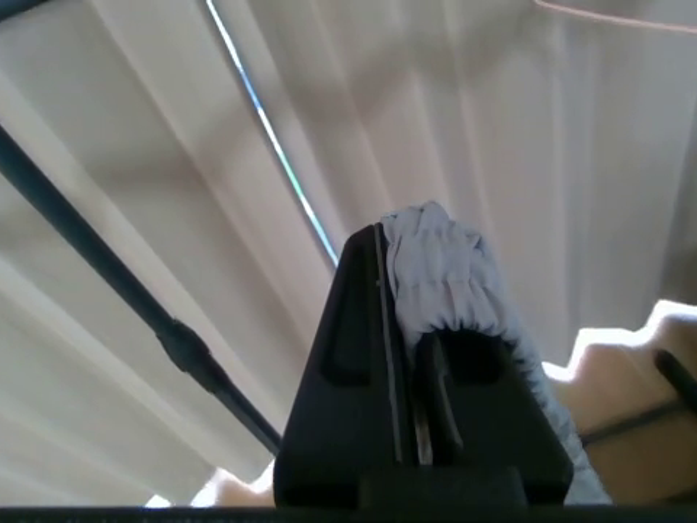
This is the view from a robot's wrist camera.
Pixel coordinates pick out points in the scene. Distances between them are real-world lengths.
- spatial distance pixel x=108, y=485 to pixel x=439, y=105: 107 centimeters
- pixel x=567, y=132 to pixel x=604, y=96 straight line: 8 centimeters
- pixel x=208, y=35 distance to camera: 52 centimeters
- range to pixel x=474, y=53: 62 centimeters
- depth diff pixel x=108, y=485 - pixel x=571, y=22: 47 centimeters
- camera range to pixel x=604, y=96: 68 centimeters
